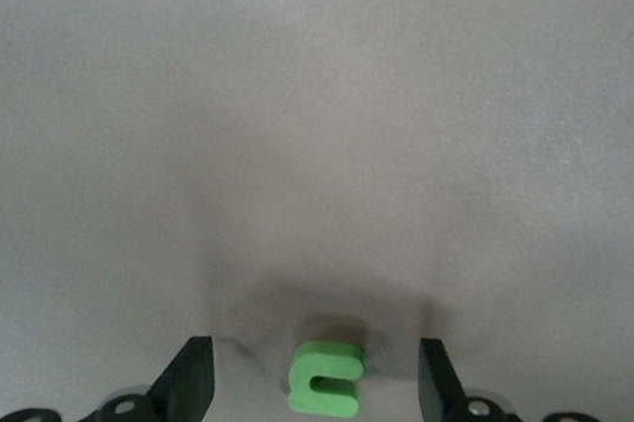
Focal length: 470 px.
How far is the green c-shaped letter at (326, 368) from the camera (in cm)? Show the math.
Actual size: about 2.4 cm
Edge pixels: (321, 415), (330, 341)
Apparent size = sqrt((330 - 321)^2 + (415 - 341)^2) = 75 px
Depth = focal length * actual size / apparent size = 470 * 2.4 / 75 = 15.0 cm
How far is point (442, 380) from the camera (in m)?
0.127
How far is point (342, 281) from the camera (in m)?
0.150
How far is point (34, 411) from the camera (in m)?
0.105
